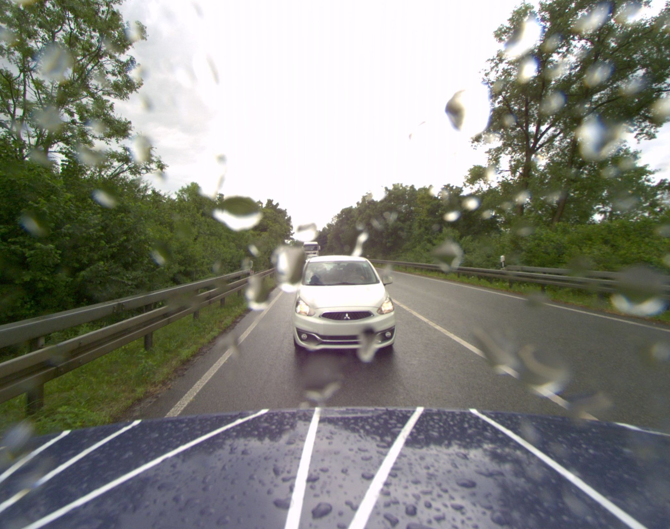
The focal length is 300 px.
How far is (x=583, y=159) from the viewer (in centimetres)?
2451

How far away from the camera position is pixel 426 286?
1401 centimetres

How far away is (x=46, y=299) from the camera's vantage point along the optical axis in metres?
5.51

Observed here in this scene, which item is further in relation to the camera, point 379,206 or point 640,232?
point 379,206

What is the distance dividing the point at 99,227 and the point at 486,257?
17027 mm

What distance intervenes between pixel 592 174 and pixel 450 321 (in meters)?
29.2

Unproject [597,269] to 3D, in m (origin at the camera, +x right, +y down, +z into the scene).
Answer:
(8.76, 0.16, 10.60)

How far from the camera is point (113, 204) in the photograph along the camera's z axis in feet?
22.1

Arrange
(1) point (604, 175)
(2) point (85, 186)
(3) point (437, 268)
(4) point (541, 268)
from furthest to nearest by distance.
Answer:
(1) point (604, 175) > (3) point (437, 268) > (4) point (541, 268) > (2) point (85, 186)

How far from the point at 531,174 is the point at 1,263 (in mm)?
32704

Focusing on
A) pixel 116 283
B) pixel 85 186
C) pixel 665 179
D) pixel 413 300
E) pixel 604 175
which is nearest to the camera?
pixel 116 283

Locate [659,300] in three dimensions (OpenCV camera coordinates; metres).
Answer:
(6.83, 0.75, 6.79)

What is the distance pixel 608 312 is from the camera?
25.8 ft

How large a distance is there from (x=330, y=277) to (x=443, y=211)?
885 inches

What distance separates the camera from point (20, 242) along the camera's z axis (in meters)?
5.09

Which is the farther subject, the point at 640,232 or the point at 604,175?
the point at 604,175

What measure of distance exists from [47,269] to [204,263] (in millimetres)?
6660

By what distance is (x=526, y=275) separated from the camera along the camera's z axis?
1319 cm

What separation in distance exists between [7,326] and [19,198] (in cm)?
228

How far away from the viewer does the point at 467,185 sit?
2961 cm

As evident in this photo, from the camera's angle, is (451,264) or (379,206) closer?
(451,264)

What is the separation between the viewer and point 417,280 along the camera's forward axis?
1724cm

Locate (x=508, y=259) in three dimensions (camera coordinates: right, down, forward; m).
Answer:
(8.30, -0.24, 15.01)
